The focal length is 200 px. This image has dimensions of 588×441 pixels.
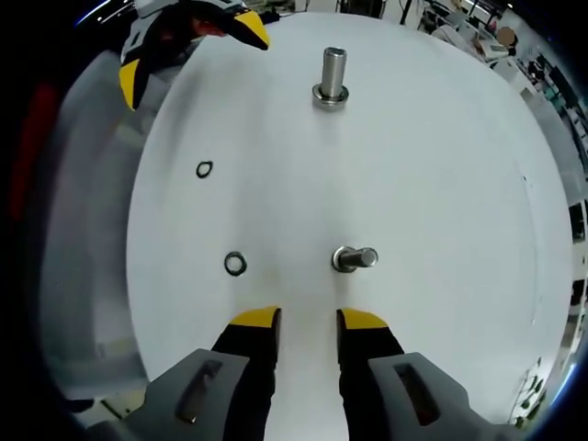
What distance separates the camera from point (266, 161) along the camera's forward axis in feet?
0.530

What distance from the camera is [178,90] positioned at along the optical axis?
19.8cm

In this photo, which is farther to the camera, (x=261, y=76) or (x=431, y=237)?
(x=261, y=76)

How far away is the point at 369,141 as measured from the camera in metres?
0.163

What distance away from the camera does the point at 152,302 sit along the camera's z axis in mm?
139

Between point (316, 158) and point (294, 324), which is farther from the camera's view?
point (316, 158)

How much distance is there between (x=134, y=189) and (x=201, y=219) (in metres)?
0.117

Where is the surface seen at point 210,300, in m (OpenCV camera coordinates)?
(-0.074, 0.062, 0.139)

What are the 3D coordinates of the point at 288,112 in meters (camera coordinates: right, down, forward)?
(-0.013, -0.113, 0.173)

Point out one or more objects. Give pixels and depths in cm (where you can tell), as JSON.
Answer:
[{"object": "small bolt", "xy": [355, 259]}, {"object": "large bolt", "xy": [330, 74], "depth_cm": 13.2}]

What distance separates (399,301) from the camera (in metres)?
0.134

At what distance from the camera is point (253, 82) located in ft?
0.614

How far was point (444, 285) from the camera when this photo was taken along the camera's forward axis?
0.439ft

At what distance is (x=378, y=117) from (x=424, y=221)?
115 mm

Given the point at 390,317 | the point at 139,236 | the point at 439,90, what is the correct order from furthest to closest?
1. the point at 439,90
2. the point at 139,236
3. the point at 390,317

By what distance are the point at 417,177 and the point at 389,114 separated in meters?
0.078

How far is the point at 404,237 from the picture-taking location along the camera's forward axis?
0.473 ft

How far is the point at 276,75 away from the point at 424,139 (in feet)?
0.622
